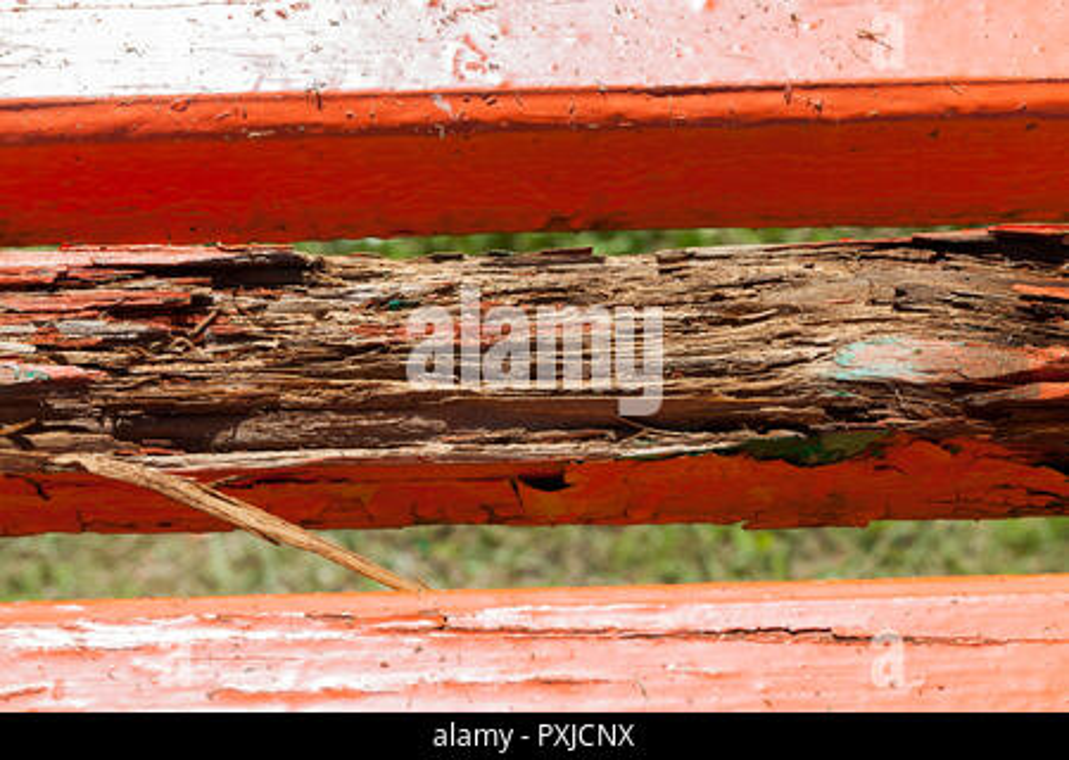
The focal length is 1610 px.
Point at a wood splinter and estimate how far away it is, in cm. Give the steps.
Location: (236, 511)
Opposite edges: (65, 454), (426, 587)
Span in the image = sqrt((426 - 65)**2 + (587 - 454)**2) = 385 px
Physical span ~ 10.0 cm
Depth = focal length * physical span / span in the image = 1610 * 10.0 / 385 = 41.8 cm
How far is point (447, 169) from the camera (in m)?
0.410
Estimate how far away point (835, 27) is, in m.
0.401
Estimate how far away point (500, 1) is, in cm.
40.3
